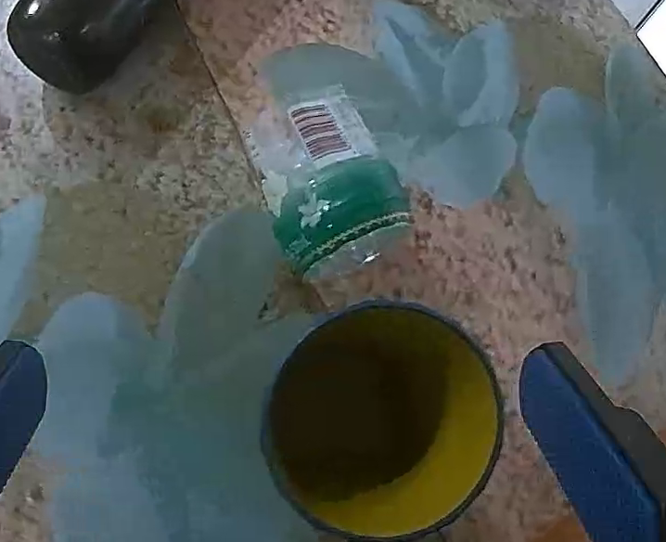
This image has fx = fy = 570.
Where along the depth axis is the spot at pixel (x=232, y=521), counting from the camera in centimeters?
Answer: 25.8cm
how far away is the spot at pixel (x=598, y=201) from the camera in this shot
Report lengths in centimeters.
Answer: 33.5cm
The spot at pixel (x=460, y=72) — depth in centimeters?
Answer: 34.3cm
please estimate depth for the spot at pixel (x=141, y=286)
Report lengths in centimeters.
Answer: 27.9cm
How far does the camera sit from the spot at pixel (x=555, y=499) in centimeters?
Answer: 28.4cm
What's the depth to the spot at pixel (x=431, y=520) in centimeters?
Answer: 16.7cm
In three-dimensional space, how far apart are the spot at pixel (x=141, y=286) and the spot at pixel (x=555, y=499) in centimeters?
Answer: 25.2cm
